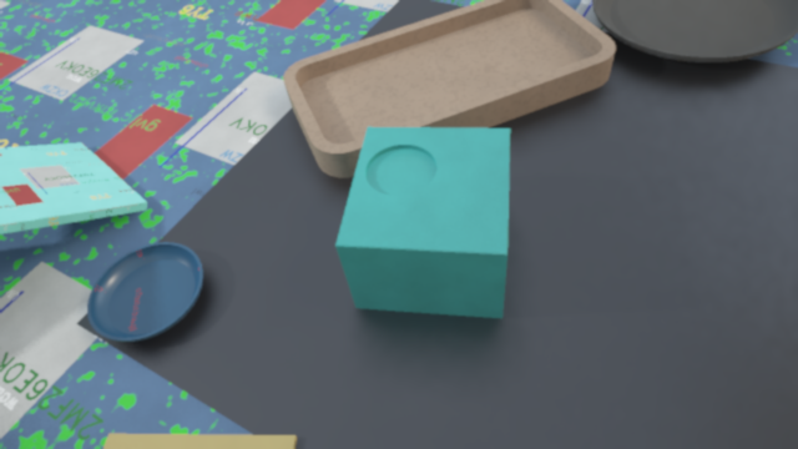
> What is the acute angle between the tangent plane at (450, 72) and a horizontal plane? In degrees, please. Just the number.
0
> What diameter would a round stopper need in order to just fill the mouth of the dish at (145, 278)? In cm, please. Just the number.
6
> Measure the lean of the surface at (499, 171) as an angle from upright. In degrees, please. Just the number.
90
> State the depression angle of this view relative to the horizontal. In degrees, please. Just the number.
50
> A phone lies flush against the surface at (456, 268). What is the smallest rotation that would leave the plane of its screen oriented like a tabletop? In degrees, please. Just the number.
90
